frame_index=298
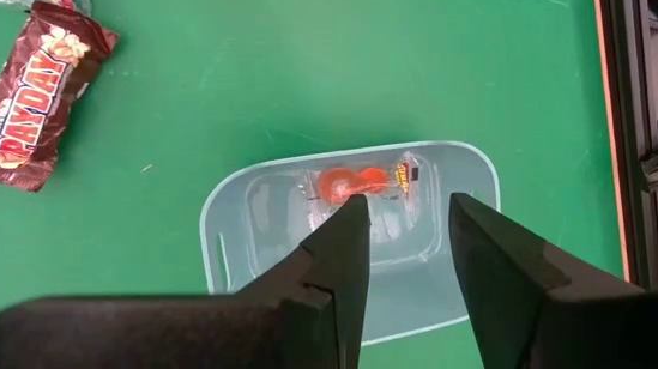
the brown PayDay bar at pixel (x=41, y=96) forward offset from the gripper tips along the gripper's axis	0.09 m
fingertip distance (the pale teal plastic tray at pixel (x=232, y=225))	0.14 m
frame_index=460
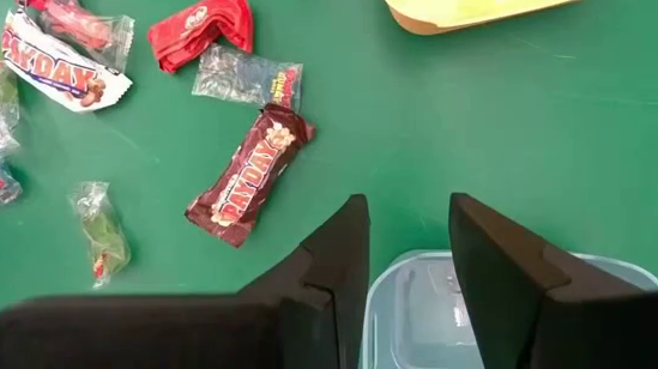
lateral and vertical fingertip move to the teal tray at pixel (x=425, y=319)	right by 0.03 m; down by 0.14 m
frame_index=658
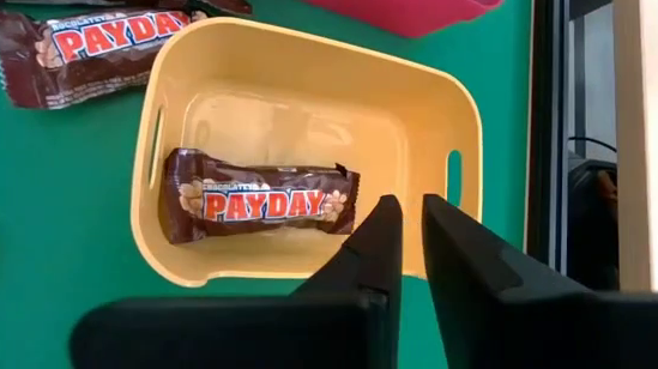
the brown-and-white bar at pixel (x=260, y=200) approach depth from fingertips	0.07 m
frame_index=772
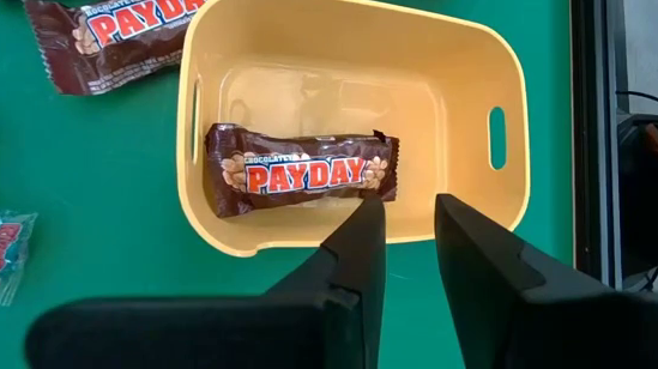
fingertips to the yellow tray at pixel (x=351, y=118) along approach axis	0.12 m
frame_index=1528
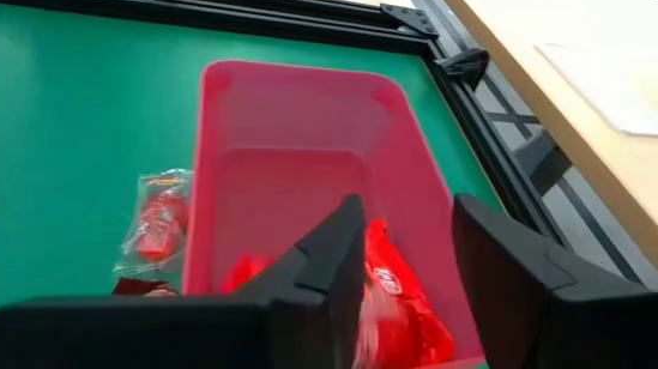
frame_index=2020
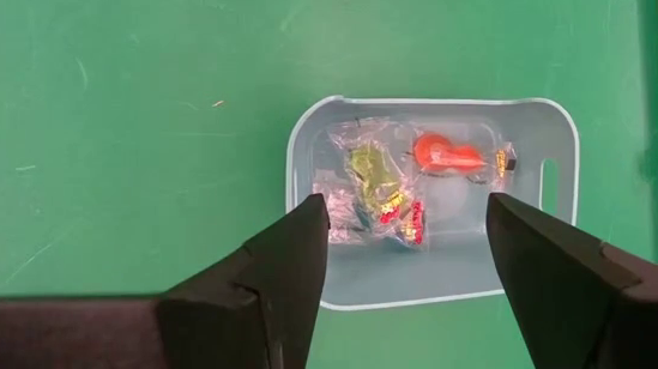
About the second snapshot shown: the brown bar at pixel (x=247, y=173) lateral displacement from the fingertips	left by 0.09 m
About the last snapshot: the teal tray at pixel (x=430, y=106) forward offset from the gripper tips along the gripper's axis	0.12 m
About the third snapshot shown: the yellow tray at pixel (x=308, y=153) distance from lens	0.22 m
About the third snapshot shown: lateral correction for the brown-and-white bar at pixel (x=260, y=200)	left by 0.06 m
